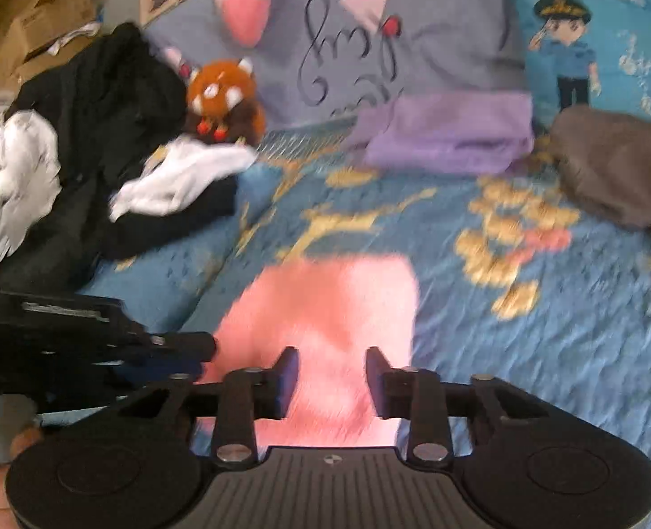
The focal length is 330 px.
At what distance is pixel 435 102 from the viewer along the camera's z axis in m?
0.435

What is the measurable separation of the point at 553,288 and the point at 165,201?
507 millimetres

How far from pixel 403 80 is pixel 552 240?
469 millimetres

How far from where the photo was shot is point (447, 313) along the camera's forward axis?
24.0cm

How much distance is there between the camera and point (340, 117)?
2.170ft

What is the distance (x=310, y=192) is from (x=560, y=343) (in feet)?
1.178

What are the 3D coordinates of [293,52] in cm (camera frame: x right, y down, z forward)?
(-7.4, -47.2, 63.0)

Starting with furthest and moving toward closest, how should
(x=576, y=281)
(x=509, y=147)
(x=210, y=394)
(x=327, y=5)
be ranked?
1. (x=327, y=5)
2. (x=509, y=147)
3. (x=576, y=281)
4. (x=210, y=394)

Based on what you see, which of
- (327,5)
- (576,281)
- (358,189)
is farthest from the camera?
(327,5)

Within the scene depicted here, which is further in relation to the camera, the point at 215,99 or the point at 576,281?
the point at 215,99

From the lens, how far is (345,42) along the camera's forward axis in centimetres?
57.7

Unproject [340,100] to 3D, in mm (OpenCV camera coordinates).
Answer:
(29, -351, 650)

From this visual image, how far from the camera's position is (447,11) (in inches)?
18.11

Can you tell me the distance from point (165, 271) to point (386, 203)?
31.4 centimetres

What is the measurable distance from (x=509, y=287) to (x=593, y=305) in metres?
0.076

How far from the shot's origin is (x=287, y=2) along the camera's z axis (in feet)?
1.854

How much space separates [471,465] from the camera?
48 millimetres

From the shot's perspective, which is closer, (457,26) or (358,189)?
(358,189)

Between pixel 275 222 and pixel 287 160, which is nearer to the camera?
pixel 275 222

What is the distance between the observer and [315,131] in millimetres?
673

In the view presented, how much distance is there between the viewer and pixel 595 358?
17.1 cm

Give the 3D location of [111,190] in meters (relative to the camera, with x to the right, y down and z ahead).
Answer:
(-0.465, -0.164, 0.605)

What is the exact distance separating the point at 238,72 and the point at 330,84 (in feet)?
0.645
